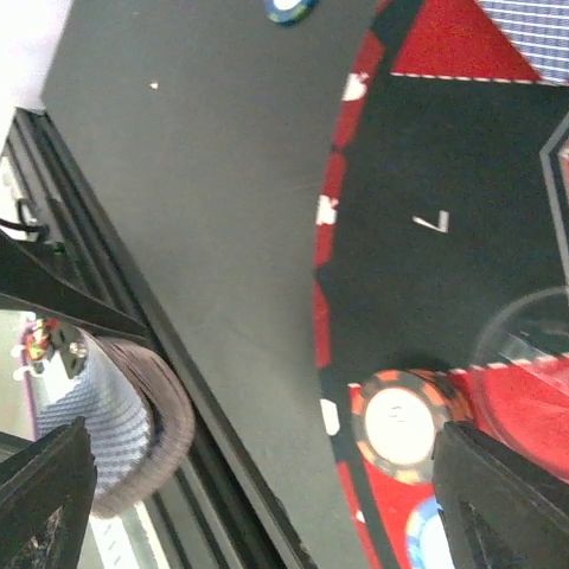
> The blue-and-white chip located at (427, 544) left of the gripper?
No.
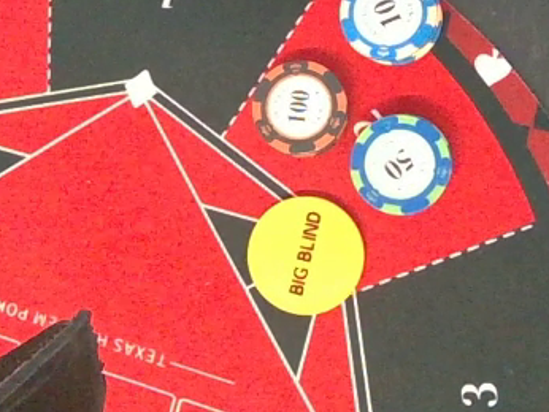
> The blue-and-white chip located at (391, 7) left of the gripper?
No.
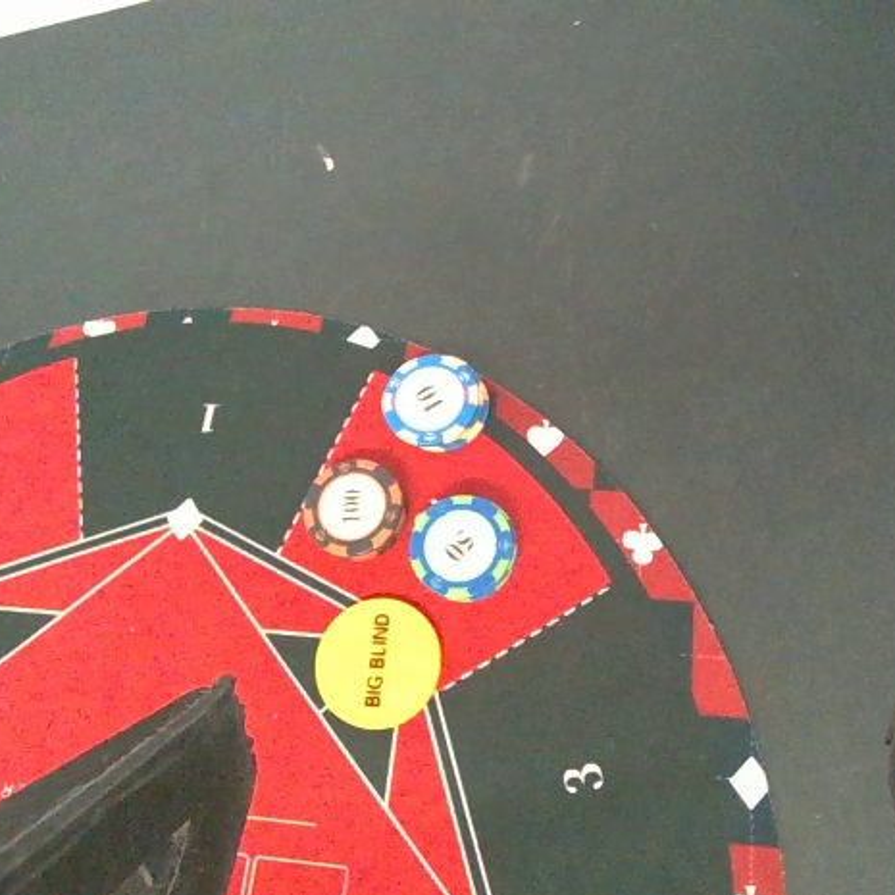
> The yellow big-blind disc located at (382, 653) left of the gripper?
Yes.
